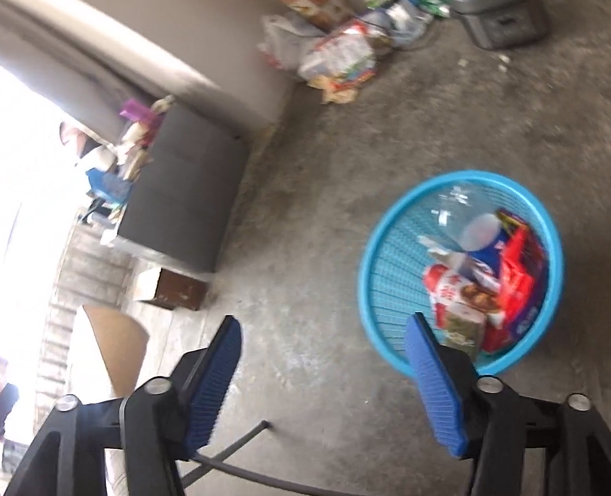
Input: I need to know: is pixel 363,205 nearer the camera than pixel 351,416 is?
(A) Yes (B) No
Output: (B)
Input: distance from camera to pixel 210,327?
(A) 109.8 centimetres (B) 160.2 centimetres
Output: (A)
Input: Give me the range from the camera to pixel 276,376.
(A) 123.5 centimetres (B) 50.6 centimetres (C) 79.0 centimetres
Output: (C)
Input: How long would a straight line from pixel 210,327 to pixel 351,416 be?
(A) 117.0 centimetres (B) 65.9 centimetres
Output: (B)
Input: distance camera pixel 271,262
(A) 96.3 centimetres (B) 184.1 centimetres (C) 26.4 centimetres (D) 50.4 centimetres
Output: (A)
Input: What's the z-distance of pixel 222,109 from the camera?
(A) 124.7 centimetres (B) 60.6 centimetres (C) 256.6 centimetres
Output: (A)
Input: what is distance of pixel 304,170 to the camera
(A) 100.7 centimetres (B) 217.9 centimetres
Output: (A)
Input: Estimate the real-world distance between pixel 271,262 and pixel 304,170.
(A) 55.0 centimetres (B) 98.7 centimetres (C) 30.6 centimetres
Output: (C)
